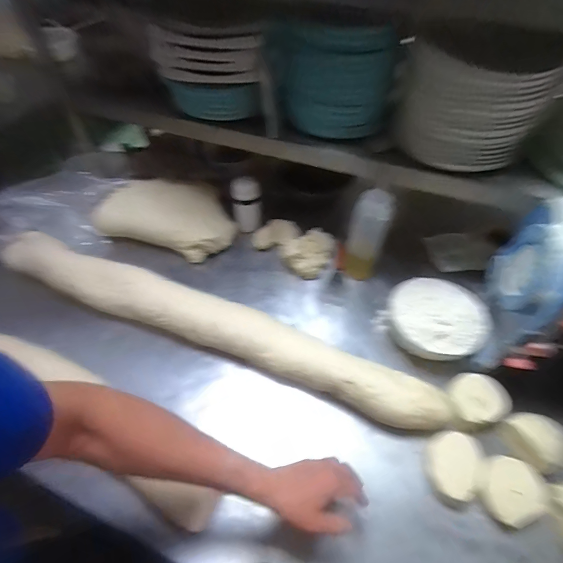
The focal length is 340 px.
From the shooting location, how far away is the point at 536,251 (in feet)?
1.83

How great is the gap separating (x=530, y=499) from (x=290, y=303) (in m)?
0.57

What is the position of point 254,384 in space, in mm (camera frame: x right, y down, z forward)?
(-55, 213, 710)

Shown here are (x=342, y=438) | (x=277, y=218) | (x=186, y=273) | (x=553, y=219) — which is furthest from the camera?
(x=277, y=218)

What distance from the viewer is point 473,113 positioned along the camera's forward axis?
2.117ft

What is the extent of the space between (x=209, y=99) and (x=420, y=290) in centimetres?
63.8

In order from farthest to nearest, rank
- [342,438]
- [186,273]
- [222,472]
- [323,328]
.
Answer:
[186,273] > [323,328] > [342,438] > [222,472]

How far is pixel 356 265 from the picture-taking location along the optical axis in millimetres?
913

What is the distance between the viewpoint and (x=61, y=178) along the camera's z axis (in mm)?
951

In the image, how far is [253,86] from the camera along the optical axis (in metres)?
0.76

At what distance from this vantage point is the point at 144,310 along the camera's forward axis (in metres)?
0.76

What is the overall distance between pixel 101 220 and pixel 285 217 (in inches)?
21.49

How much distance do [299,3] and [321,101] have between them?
17.5cm

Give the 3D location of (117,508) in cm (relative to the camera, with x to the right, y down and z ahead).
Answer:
(-29.7, 41.2, 61.9)

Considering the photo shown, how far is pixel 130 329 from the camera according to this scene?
0.81 metres

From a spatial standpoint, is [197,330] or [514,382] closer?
[197,330]

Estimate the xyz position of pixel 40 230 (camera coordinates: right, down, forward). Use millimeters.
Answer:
(-716, -151, 1015)

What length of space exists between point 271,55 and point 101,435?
2.622ft

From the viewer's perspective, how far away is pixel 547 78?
59.3 centimetres

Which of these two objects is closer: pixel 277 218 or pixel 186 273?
pixel 186 273

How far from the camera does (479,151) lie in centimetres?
69.1

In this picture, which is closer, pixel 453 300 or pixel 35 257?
pixel 453 300

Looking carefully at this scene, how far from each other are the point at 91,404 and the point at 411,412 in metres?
0.51
